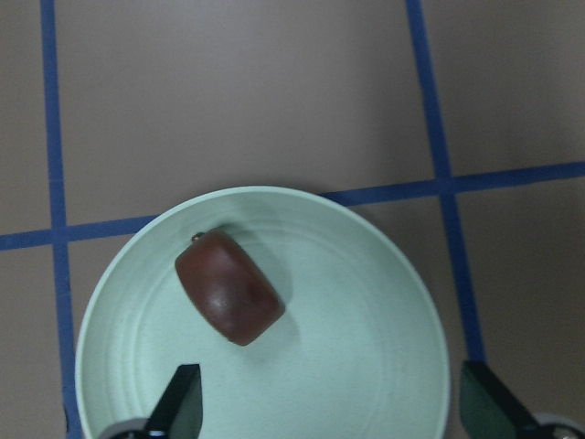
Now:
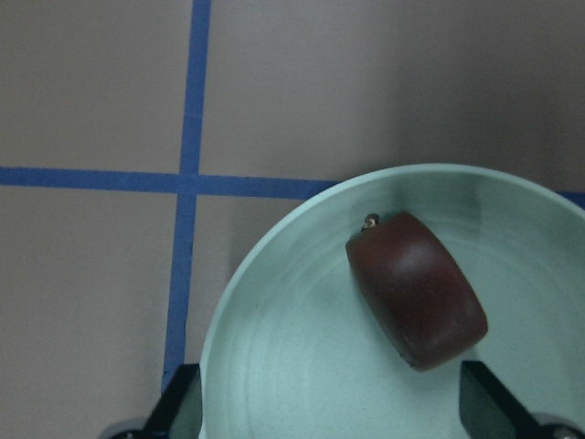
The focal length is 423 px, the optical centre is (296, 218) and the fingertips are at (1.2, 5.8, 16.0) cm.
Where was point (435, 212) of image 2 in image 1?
[247, 223]
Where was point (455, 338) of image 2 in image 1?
[255, 318]
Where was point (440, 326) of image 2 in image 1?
[239, 312]
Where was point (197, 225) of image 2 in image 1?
[72, 266]
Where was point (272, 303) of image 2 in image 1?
[135, 316]
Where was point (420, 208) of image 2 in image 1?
[236, 221]
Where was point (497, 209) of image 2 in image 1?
[289, 213]
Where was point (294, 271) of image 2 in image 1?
[148, 288]
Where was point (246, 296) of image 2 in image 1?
[108, 315]
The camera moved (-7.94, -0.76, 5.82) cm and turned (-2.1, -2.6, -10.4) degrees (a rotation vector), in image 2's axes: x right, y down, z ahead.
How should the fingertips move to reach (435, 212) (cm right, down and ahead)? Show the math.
Match in image 1: (247, 223)
Lens distortion: small
With the camera's turn undone = (247, 223) rotated by (2.1, 2.6, 10.4) degrees = (268, 200)
Shift in x = 268 − 435 = -167 px
Pixels from centre = 268 − 296 = -28 px
Depth = (focal length × move right − pixels from centre × move ahead) / shift = (423 × (-7.94) − (-28) × 5.82) / (-167) = (-3358.62 − (-162.96)) / (-167) = -3195.66 / (-167) = 19.1 cm
Right of the camera = (x − centre x) × depth / focal length = (435 − 296) × 19.1 / 423 = 6.3 cm
Down from the camera = (y − centre y) × depth / focal length = (212 − 218) × 19.1 / 423 = -0.3 cm
Offset = (right, down, depth) − fingertips = (6.3, -0.3, 19.1) − (1.2, 5.8, 16.0) = (5.1, -6.1, 3.1) cm
Between the fingers? no
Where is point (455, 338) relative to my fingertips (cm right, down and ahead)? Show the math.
Match in image 1: (255, 318)
Lens distortion: small
With the camera's turn undone = (255, 318) rotated by (2.1, 2.6, 10.4) degrees = (259, 294)
Shift in x = 259 − 455 = -196 px
Pixels from centre = 259 − 296 = -37 px
Depth = (focal length × move right − pixels from centre × move ahead) / shift = (423 × (-7.94) − (-37) × 5.82) / (-196) = (-3358.62 − (-215.34)) / (-196) = -3143.28 / (-196) = 16.0 cm
Right of the camera = (x − centre x) × depth / focal length = (455 − 296) × 16.0 / 423 = 6.0 cm
Down from the camera = (y − centre y) × depth / focal length = (338 − 218) × 16.0 / 423 = 4.5 cm
Offset = (right, down, depth) − fingertips = (6.0, 4.5, 16.0) − (1.2, 5.8, 16.0) = (4.8, -1.3, 0.0) cm
Between the fingers? maybe
